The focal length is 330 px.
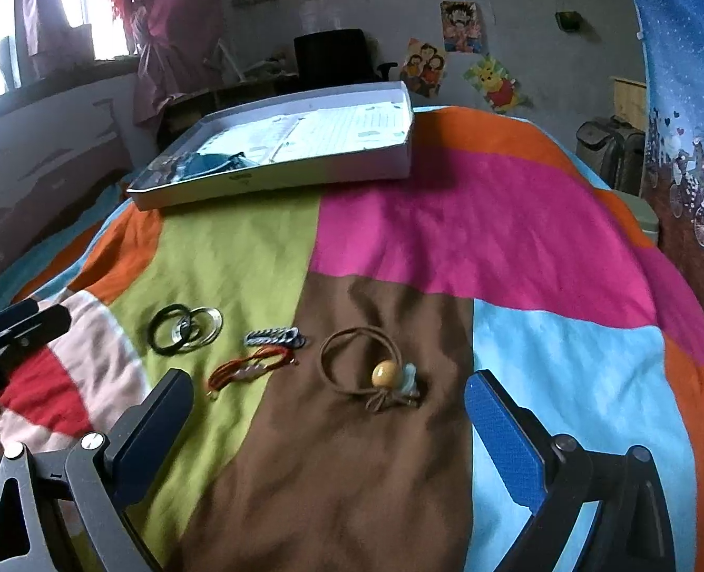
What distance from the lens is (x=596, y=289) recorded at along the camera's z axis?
21.3cm

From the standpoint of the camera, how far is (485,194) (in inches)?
10.70

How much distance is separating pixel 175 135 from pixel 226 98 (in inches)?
10.52

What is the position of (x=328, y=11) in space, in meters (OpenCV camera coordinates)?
(-0.114, -1.773, 1.533)

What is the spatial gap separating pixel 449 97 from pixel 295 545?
2.201 m

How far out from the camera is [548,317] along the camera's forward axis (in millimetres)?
208

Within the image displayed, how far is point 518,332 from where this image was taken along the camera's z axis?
0.205 m

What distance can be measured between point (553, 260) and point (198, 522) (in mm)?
314

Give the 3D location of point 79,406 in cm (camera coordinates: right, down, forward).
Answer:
(-22.3, 10.3, 18.3)

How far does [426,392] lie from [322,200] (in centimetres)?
19.9

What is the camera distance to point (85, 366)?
0.720 ft

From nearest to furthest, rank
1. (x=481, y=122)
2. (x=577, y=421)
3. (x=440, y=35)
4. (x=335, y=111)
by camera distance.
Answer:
(x=577, y=421), (x=481, y=122), (x=335, y=111), (x=440, y=35)

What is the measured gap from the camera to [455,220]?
0.267 metres

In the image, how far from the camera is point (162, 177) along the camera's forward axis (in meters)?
0.315

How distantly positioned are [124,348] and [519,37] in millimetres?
2318

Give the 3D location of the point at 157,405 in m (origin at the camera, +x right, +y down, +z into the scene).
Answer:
(-0.056, 0.036, 0.078)

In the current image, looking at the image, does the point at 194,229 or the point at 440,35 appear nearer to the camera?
the point at 194,229

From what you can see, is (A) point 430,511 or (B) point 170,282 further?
(B) point 170,282

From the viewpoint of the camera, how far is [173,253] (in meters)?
0.337

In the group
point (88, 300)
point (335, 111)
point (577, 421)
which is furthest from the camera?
point (335, 111)

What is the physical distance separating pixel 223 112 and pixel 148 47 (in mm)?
1142

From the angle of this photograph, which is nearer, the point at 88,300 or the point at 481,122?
the point at 88,300

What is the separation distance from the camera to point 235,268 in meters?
0.306
